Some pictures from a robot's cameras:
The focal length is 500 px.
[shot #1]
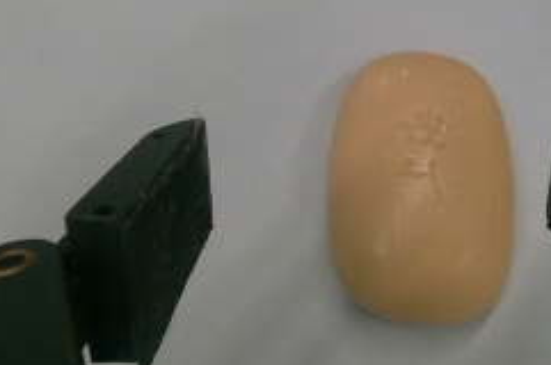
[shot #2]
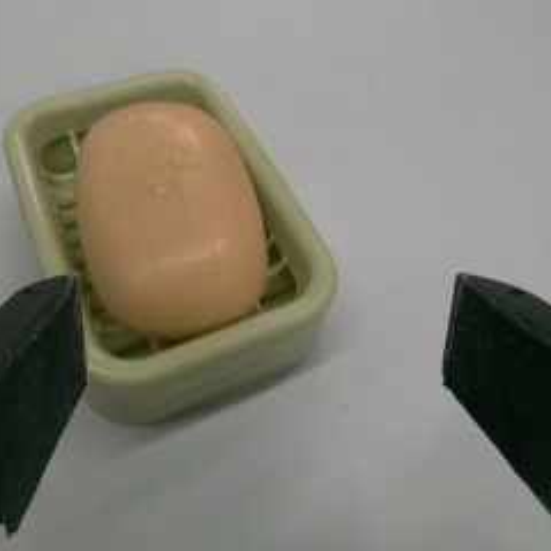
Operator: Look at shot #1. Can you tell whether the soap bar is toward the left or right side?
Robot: Right.
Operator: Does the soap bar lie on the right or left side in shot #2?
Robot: Left.
